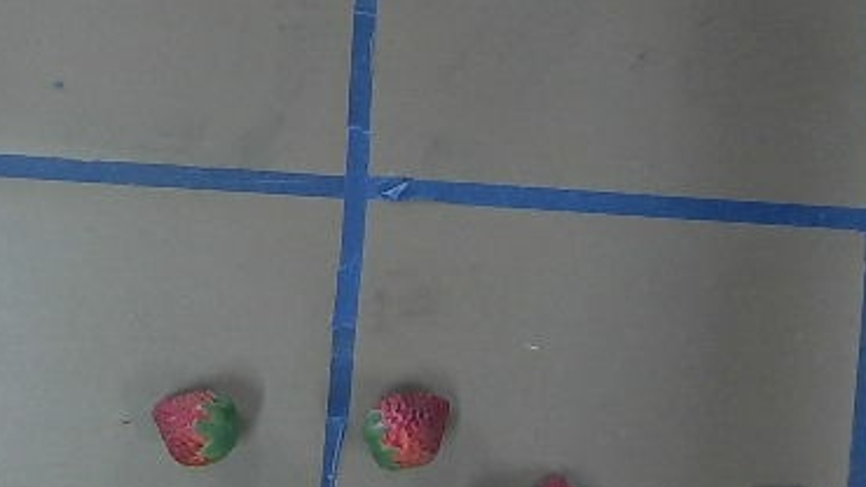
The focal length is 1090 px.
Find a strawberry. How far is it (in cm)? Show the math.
Location: (406, 424)
Endpoints: (363, 430), (443, 430)
Apparent size = 443 - 363 = 80 px
Physical size ≈ 3.3 cm
Distance from the camera = focal length × physical size / apparent size = 1090 × 3.3 / 80 = 45.0 cm
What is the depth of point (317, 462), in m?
0.478
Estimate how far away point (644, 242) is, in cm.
48.3
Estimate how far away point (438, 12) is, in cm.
47.8
